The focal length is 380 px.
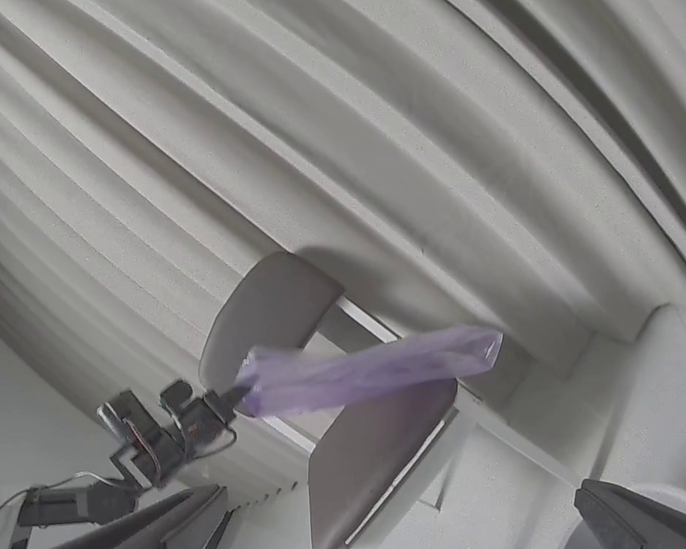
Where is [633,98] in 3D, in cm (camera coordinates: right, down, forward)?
(46.5, -30.3, 48.2)

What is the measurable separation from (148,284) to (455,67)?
1169 mm

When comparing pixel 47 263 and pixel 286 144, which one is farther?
pixel 47 263

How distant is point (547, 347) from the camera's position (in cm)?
84.3

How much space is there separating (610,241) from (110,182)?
53.60 inches

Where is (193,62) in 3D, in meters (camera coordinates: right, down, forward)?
(-0.322, -0.446, 0.730)

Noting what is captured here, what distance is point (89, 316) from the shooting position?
1.571m

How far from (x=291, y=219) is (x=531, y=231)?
54.1 centimetres

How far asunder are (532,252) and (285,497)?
1997mm

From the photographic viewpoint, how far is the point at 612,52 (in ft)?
1.535

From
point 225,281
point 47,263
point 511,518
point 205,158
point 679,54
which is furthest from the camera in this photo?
point 47,263

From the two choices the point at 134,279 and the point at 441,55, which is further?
the point at 134,279

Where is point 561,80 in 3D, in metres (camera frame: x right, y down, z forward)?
(0.330, -0.311, 0.493)

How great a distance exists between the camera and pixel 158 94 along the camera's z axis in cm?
86.1

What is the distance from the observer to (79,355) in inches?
74.53

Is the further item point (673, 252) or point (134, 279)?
point (134, 279)

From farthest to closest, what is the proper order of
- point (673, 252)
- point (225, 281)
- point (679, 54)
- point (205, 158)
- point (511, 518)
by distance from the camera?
1. point (225, 281)
2. point (205, 158)
3. point (511, 518)
4. point (673, 252)
5. point (679, 54)

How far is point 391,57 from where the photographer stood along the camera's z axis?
0.632 m

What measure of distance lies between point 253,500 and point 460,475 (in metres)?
1.998

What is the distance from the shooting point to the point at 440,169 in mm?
720

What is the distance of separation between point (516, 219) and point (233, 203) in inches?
25.89

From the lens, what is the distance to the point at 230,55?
2.416 feet

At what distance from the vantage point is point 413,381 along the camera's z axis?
1.793ft
